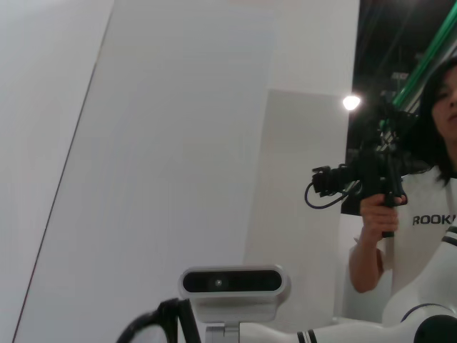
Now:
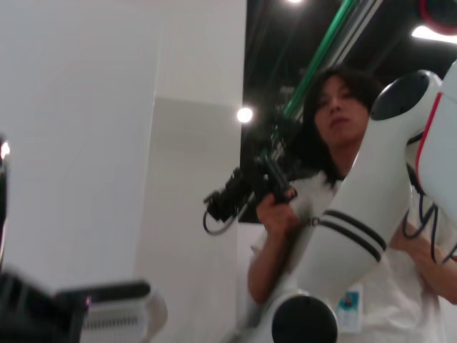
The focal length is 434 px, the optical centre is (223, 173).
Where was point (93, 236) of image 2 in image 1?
[210, 220]
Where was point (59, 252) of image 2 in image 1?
[182, 232]
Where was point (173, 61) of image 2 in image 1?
[281, 53]
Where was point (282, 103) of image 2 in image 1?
[393, 91]
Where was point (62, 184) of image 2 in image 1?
[185, 172]
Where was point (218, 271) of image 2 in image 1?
[320, 262]
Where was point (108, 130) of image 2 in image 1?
[225, 124]
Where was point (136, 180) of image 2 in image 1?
[249, 171]
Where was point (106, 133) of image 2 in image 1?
[223, 127]
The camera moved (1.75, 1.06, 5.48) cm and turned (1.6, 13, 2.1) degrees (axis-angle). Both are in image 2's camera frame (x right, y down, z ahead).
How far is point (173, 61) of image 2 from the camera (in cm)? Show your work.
Match in image 1: (281, 53)
Lens distortion: small
Without the rotation = (281, 53) rotated by (-1.6, -13, -2.1) degrees = (178, 66)
Disparity in x = 178 − 173 = 5 px, too small to triangulate
Estimated depth ≈ 214.4 cm
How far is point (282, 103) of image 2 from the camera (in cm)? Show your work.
Match in image 1: (393, 91)
Lens distortion: small
Without the rotation = (393, 91) rotated by (-1.6, -13, -2.1) degrees = (284, 104)
Disparity in x = 284 − 282 = 2 px, too small to triangulate
Estimated depth ≈ 613.3 cm
